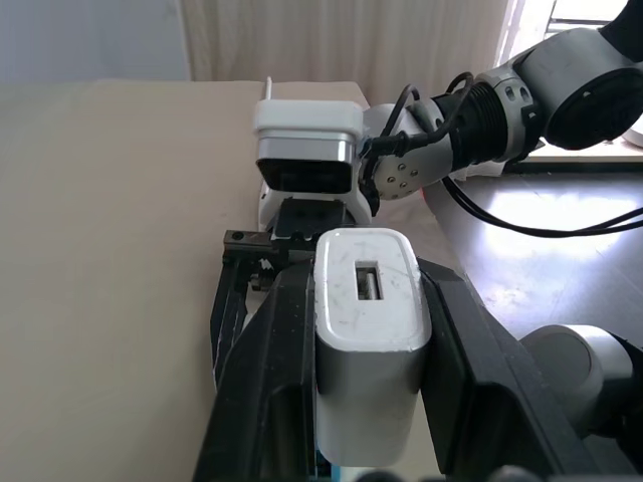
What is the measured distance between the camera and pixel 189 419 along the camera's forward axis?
18.3 centimetres

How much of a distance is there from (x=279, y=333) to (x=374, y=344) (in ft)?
0.056

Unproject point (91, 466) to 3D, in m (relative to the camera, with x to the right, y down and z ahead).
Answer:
(-0.097, 0.096, 0.165)

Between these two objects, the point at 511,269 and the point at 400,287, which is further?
the point at 511,269

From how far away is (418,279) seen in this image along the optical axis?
3.25 inches

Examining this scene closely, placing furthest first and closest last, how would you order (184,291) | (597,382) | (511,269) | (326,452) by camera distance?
(511,269)
(597,382)
(184,291)
(326,452)

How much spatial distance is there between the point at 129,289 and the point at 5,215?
6.24 inches

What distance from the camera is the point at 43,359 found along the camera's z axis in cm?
20.6

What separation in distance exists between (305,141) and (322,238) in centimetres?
8.0

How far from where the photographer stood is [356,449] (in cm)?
9.2

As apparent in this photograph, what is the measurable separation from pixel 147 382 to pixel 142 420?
21 millimetres

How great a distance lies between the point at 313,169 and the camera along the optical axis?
171mm

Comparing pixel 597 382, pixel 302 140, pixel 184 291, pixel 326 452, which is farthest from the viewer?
pixel 597 382

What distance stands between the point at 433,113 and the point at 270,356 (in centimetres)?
24.2

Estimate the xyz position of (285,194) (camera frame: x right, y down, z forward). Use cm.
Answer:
(-1.8, -2.4, 20.1)

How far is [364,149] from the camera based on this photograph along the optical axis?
18.0cm

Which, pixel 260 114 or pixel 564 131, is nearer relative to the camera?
pixel 260 114

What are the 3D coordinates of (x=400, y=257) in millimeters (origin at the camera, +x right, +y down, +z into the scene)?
(17, 4, 87)

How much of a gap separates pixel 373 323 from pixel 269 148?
108 mm

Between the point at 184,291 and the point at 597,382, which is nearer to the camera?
the point at 184,291

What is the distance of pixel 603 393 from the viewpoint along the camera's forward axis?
0.316 m

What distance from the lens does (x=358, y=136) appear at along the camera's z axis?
16.5 centimetres

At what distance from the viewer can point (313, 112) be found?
0.161 m
